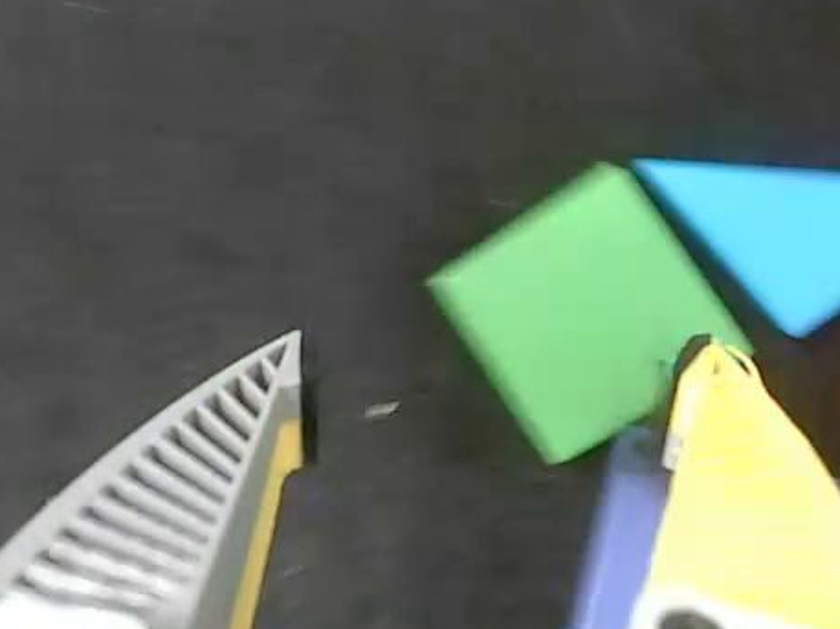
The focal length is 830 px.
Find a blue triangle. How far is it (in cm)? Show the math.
Position in the image: (802, 233)
Endpoints: (787, 334), (797, 169)
Span in pixels = √((797 - 787)² + (334 - 169)²) = 165 px
Actual span ≈ 2.7 cm
Depth = focal length × actual span / span in pixels = 830 × 2.7 / 165 = 13.6 cm
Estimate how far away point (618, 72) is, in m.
0.149
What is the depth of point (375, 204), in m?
0.159
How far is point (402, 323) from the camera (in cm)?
15.7
